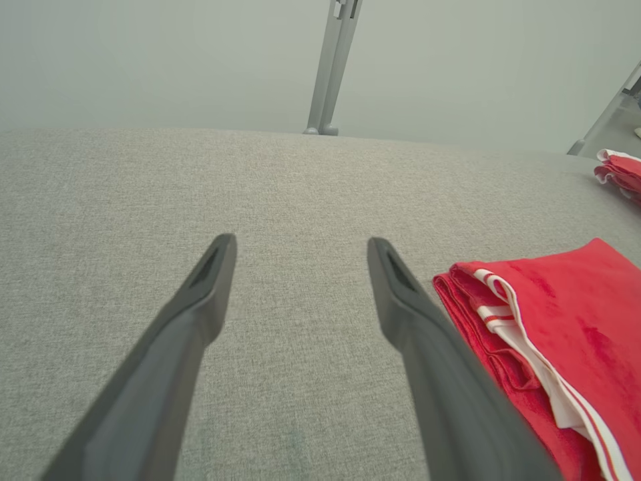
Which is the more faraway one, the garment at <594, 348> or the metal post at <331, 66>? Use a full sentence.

Between the garment at <594, 348> and the metal post at <331, 66>, the more distant from the lens is the metal post.

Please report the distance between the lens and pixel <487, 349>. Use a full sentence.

In this image, the depth of pixel <487, 349> is roughly 0.231 meters.

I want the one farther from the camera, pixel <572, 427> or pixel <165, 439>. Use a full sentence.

Comparing pixel <165, 439> and pixel <572, 427>, the more distant object is pixel <572, 427>.

